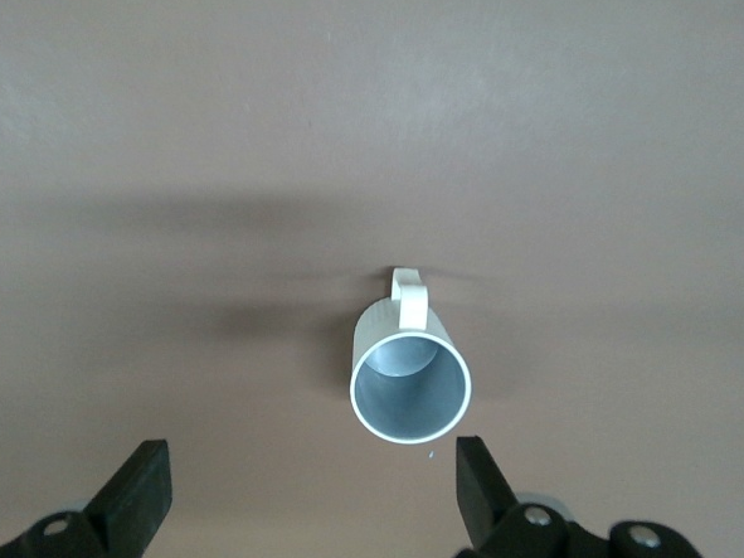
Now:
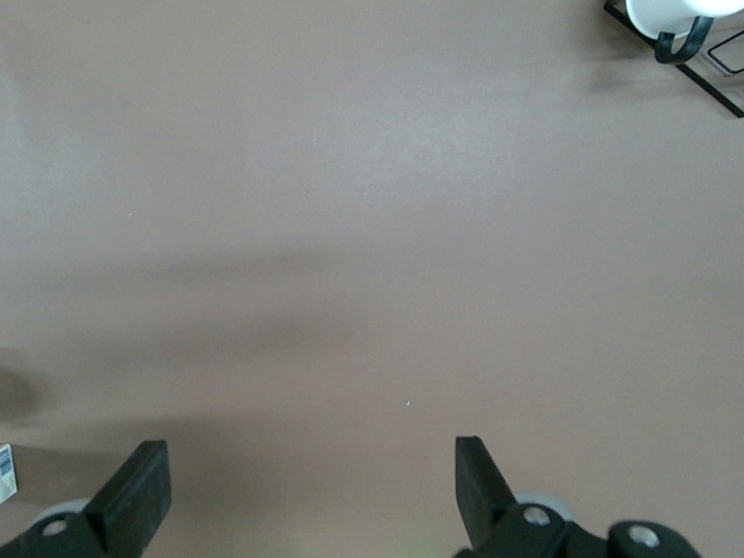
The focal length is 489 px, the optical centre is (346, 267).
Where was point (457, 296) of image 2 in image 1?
[522, 309]
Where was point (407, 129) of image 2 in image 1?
[477, 29]
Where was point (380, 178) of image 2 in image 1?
[424, 109]
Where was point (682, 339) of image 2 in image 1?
out of view
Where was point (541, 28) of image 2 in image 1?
out of view
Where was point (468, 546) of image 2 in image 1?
on the gripper
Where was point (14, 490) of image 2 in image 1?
out of view
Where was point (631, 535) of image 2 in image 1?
on the gripper
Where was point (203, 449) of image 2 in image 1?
hidden
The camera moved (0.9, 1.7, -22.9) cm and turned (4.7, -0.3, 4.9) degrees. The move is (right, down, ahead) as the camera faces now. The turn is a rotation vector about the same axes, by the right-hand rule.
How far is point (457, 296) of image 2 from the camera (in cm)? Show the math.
In image 1: (522, 309)
Lens distortion: small
Without the rotation = (522, 309) rotated by (-4.7, 0.3, -4.9) degrees = (531, 334)
Disparity in x = 531 - 457 = 74 px
Pixels from centre = 531 - 346 = 185 px
Depth = (focal length × move right - pixels from centre × move ahead) / disparity = (489 × 0.9 - 185 × (-22.9)) / 74 = (440.1 - (-4236.5)) / 74 = 4676.6 / 74 = 63.2 cm
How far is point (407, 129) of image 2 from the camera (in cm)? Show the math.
In image 1: (477, 29)
Lens distortion: small
Without the rotation = (477, 29) rotated by (-4.7, 0.3, -4.9) degrees = (457, 67)
Disparity in y = 67 - 129 = -62 px
Pixels from centre = 67 - 267 = -200 px
Depth = (focal length × move down - pixels from centre × move ahead) / disparity = (489 × 1.7 - (-200) × (-22.9)) / (-62) = (831.3 - 4580) / (-62) = -3748.7 / (-62) = 60.5 cm
